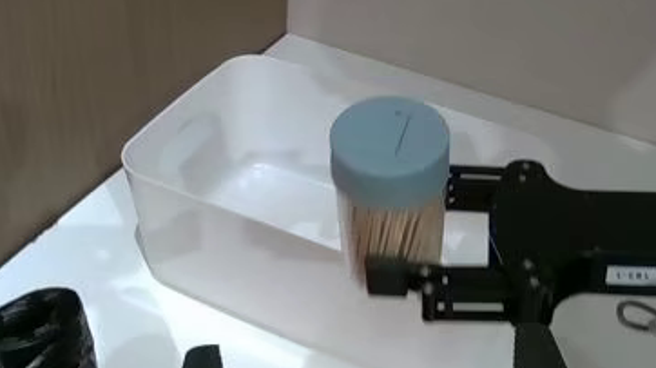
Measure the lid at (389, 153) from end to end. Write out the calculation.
True size ≈ 4.6 cm
Endpoints: (332, 153), (448, 153)
Size in the image = 448 - 332 = 116 px
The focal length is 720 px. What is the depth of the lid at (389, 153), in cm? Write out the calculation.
Distance = focal length × true size / size in the image = 720 × 4.6 / 116 = 28.6 cm
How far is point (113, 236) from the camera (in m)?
0.614
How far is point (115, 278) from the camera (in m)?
0.575
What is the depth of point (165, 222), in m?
0.517
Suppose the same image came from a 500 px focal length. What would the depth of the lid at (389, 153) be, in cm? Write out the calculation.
Distance = focal length × true size / size in the image = 500 × 4.6 / 116 = 19.8 cm
